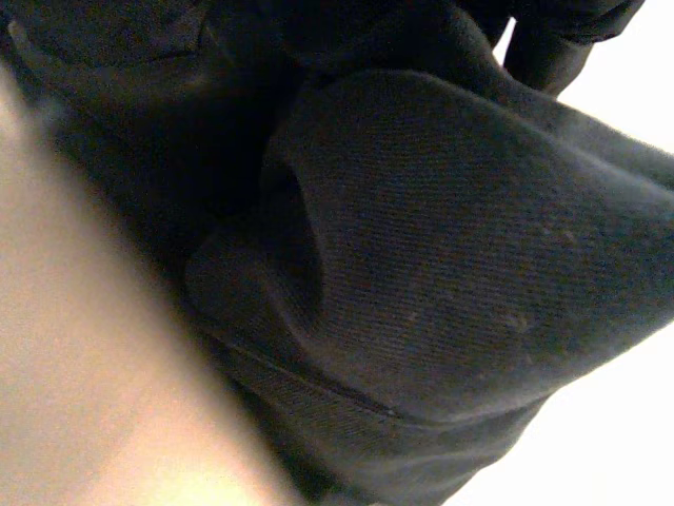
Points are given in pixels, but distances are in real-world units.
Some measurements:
The point at (632, 475) lies at a distance from the point at (575, 404) of about 11.2 cm.
Measured from the camera, the point at (660, 363) is 49.6 cm away.
The point at (650, 442) has a depth from the camera of 49.6 cm.
The distance between the lens and the point at (599, 409) is 49.4 cm.
